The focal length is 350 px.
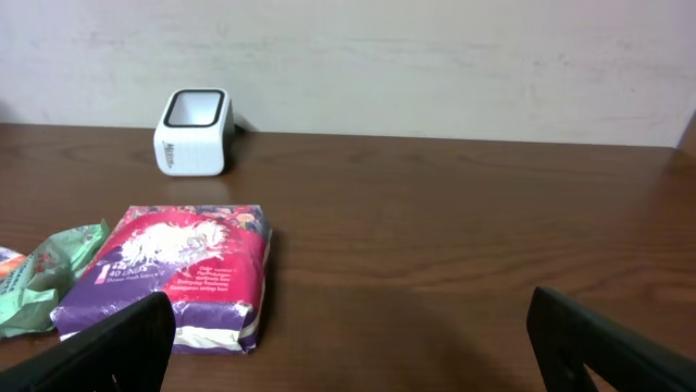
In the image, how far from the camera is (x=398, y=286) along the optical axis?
318 mm

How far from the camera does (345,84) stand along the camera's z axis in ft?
1.84

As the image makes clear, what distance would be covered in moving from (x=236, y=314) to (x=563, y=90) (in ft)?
1.91

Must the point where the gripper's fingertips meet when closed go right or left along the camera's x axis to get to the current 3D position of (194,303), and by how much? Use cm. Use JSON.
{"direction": "left", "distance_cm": 9.9}

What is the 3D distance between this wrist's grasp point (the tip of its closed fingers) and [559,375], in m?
0.05

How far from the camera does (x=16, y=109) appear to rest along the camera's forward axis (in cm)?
60.2

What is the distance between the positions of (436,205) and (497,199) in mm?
82

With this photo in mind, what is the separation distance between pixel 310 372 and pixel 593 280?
276 mm

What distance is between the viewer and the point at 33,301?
0.775 feet

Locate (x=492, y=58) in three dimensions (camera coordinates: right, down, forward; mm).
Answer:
(223, -206, 533)

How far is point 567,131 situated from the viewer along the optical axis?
591mm

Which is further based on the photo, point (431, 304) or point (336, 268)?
point (336, 268)

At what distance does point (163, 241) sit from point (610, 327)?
279 mm

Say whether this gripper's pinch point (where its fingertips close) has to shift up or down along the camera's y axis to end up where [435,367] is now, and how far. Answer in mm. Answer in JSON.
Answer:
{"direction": "down", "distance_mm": 90}

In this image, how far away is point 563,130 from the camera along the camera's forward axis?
1.934 feet

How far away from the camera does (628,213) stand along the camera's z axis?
1.406 feet

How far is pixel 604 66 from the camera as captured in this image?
1.752ft

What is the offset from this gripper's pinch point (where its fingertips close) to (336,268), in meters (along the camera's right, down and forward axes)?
(-0.008, 0.036, 0.242)

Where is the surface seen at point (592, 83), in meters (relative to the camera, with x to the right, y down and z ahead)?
(0.388, -0.174, 0.548)

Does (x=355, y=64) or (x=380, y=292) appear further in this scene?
(x=355, y=64)

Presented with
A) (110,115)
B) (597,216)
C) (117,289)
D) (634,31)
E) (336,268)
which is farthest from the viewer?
(110,115)

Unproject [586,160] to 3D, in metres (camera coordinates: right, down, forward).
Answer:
(0.381, -0.053, 0.551)

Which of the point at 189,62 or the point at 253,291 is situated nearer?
the point at 253,291

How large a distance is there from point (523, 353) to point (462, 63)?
424 millimetres

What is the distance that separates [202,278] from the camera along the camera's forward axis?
0.24 metres

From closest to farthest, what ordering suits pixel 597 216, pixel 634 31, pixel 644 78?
pixel 597 216, pixel 634 31, pixel 644 78

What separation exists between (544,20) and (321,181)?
1.295 ft
